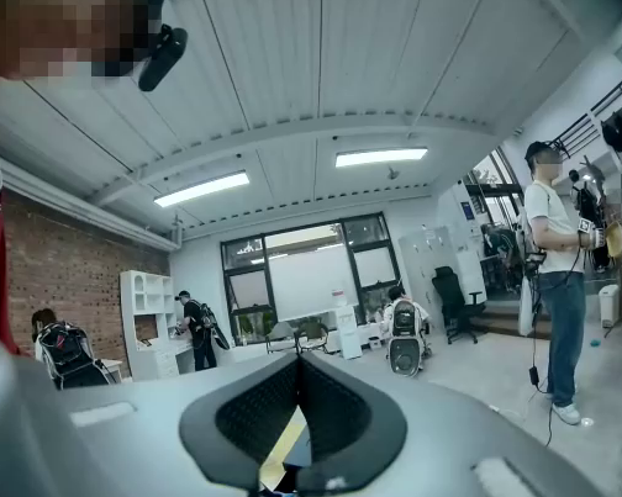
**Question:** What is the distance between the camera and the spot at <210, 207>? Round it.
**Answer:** 291 centimetres

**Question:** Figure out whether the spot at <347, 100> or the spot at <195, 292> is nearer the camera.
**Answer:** The spot at <347, 100>

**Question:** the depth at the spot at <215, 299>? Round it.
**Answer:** 324 centimetres

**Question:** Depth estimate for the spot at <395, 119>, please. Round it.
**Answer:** 174 centimetres

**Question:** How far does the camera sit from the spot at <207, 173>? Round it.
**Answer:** 210 centimetres

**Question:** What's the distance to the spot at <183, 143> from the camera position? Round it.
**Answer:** 154 centimetres

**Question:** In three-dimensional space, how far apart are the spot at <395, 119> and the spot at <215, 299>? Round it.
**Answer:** 396 centimetres

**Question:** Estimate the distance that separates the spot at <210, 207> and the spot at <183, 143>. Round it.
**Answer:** 148 centimetres

